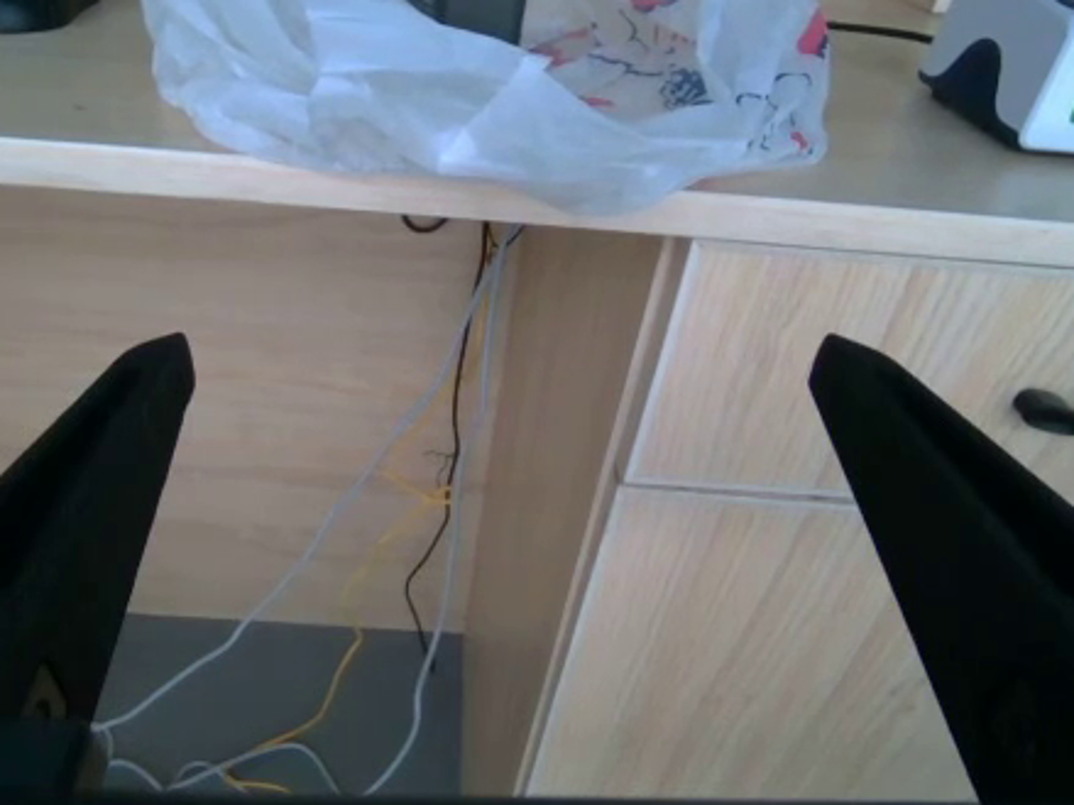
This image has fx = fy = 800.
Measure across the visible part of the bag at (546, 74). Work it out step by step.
Real size ≈ 28.7 cm
Edge pixels: (155, 74), (828, 74)
Size in the image = 828 - 155 = 673 px
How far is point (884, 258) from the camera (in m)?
0.315
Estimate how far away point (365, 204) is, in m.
0.300
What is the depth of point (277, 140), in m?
0.286
